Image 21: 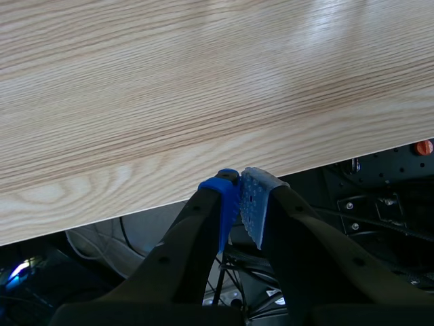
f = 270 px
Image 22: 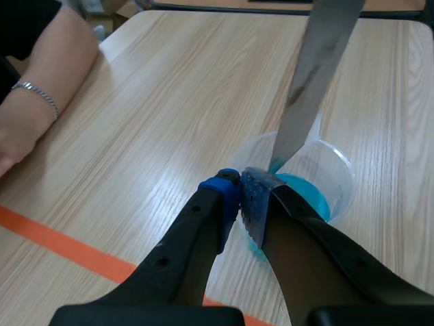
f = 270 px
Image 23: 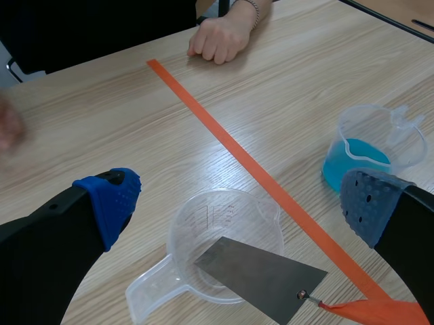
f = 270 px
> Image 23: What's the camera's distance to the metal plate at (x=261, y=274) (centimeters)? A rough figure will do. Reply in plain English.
Roughly 20 cm.
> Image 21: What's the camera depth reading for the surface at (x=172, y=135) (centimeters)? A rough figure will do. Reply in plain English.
Depth: 19 cm.
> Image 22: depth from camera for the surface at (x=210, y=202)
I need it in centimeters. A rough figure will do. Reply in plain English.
Somewhere near 9 cm.
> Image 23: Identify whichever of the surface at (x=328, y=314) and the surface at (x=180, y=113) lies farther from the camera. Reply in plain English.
I'd go with the surface at (x=180, y=113).
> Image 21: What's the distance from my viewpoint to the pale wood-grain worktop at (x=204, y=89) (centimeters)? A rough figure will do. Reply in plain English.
Depth: 19 cm.
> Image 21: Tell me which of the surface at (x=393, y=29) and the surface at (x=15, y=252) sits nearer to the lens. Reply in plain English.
The surface at (x=393, y=29) is closer.
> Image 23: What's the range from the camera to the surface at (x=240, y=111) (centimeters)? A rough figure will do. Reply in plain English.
Close to 43 cm.
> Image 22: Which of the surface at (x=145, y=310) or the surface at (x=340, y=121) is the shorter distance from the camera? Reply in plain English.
The surface at (x=145, y=310) is closest.
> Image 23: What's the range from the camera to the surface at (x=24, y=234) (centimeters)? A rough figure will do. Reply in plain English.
Close to 6 cm.
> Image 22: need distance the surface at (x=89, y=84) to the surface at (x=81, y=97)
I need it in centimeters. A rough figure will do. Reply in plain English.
Just about 4 cm.
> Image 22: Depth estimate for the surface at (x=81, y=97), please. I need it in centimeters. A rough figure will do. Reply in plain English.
I'd say 45 cm.
